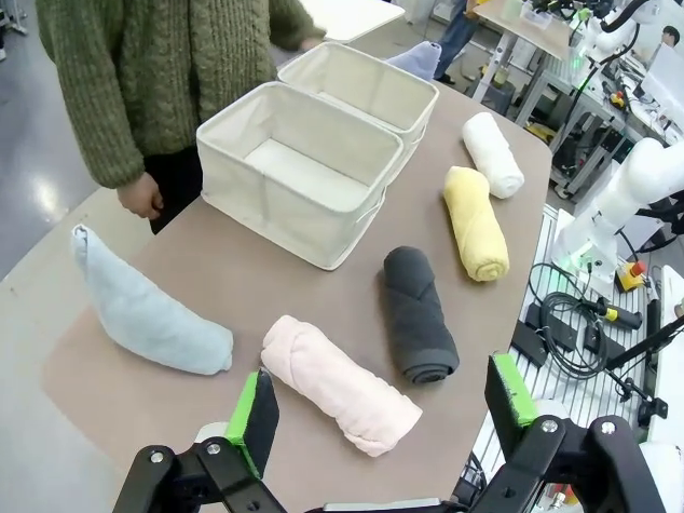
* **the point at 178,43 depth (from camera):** 546mm
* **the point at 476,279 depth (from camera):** 652mm
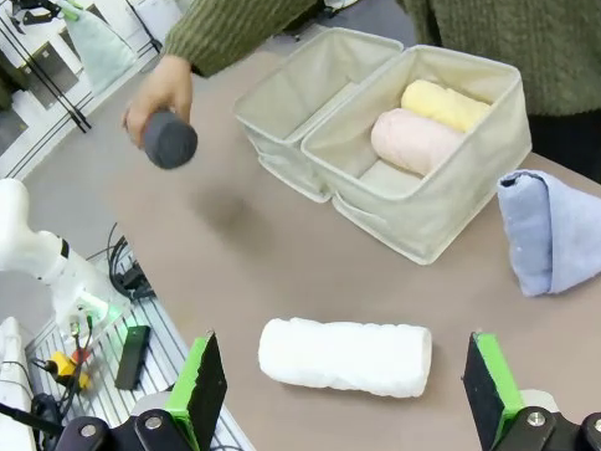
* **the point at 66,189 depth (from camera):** 3243mm
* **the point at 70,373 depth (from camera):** 902mm
